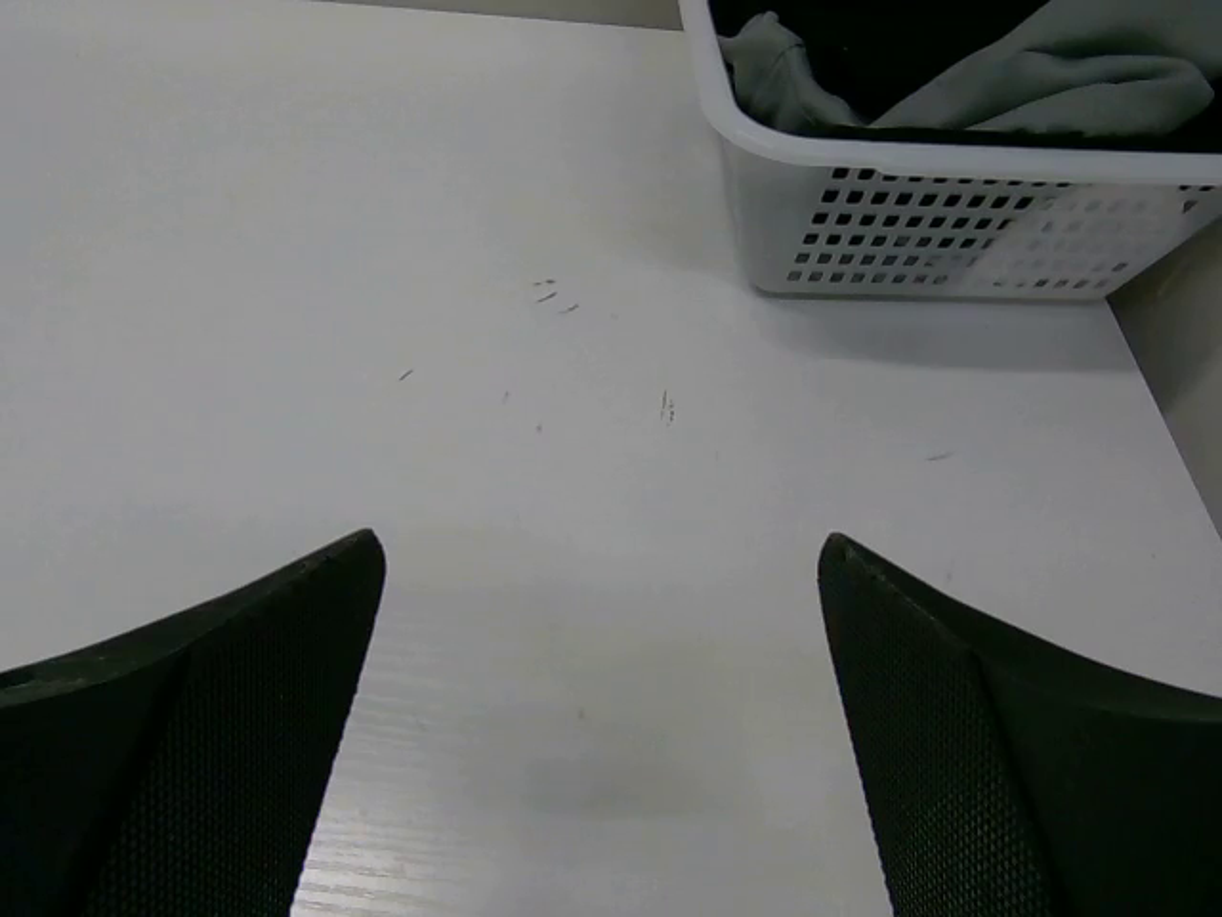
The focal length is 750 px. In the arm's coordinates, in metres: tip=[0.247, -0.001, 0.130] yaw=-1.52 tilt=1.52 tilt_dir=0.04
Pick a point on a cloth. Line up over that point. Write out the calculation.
Cloth: pixel (1100, 67)
Spot straight below the gripper: (597, 731)
Gap right in the image ≈ 0.190 m
Gap up in the image ≈ 0.222 m
Image right, in the arm's axes = (cos(yaw), sin(yaw)) = (cos(-1.52), sin(-1.52)) = (0.051, -0.999)
Image up, in the arm's axes = (-sin(yaw), cos(yaw)) = (0.999, 0.051)
Move = gap right × image right + gap up × image up = 0.190 × (0.051, -0.999) + 0.222 × (0.999, 0.051) = (0.231, -0.178) m
Goal = tip + move = (0.247, -0.001) + (0.231, -0.178) = (0.478, -0.179) m
Length of the move = √(0.231² + (-0.178)²) = 0.292 m
Already lined up (within 0.02 m)? 0.292 ≥ 0.02, so no
